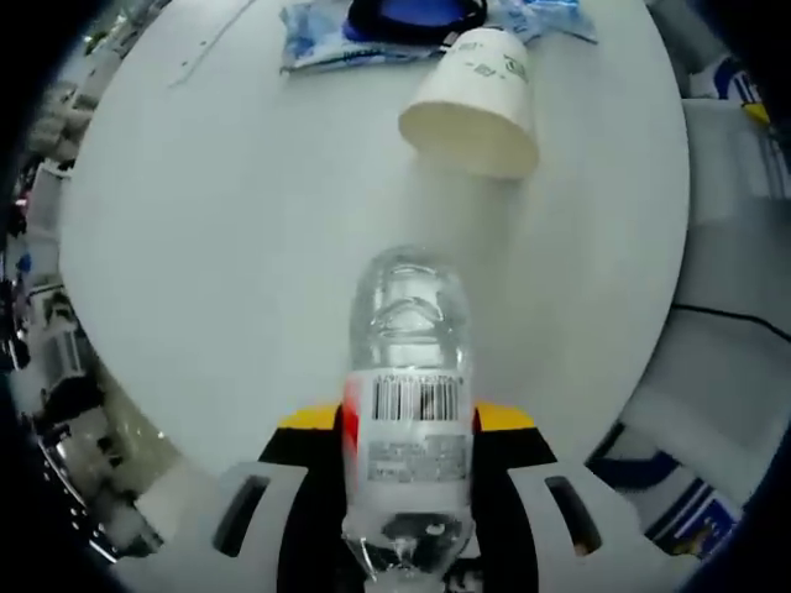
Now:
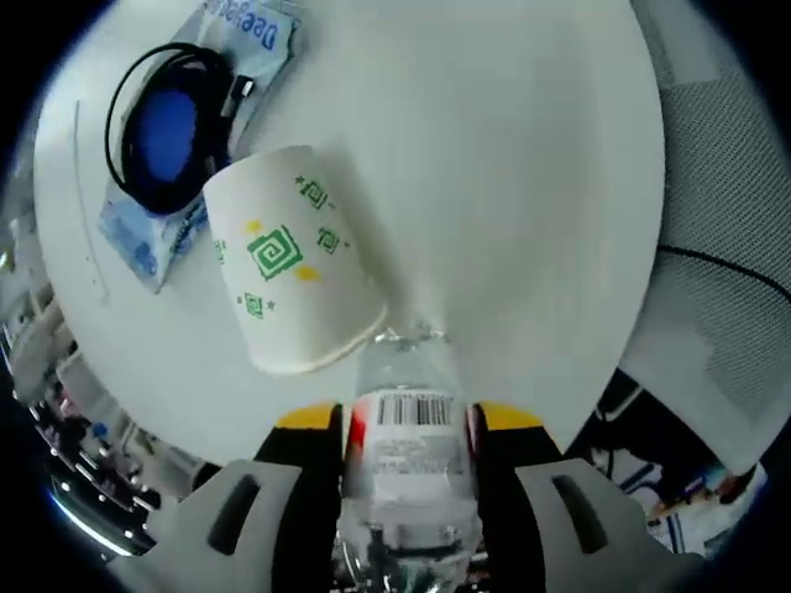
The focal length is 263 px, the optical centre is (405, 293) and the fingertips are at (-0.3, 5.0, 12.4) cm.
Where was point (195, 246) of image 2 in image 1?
[365, 68]
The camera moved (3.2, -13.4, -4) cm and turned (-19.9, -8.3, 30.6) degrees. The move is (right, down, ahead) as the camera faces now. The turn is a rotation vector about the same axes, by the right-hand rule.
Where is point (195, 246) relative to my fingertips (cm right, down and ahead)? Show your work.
Match in image 1: (365, 68)
Lens distortion: too large to triangulate
Depth: about 13.6 cm
Right of the camera: about -14.5 cm
Down from the camera: about -3.3 cm
From the fingertips = (right, down, depth) - fingertips = (-14.5, -3.3, 13.6) - (-0.3, 5.0, 12.4) = (-14.2, -8.3, 1.2) cm
Between the fingers? no
